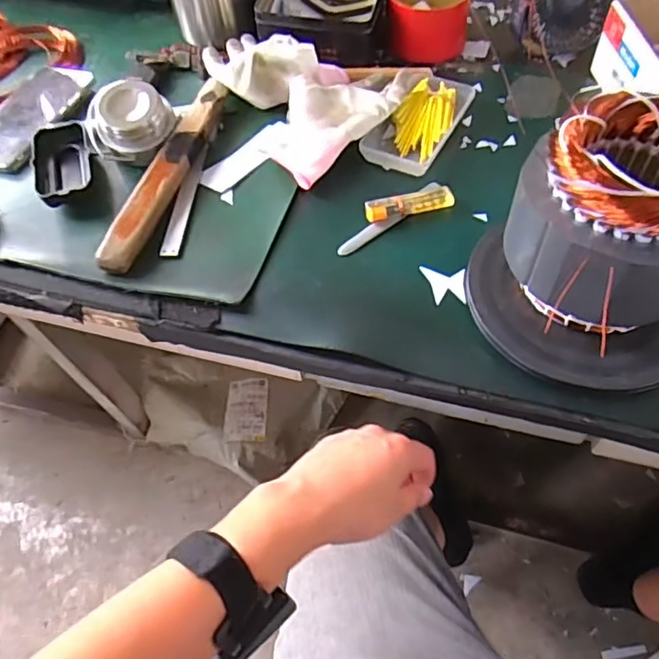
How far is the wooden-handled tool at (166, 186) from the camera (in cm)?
56.3
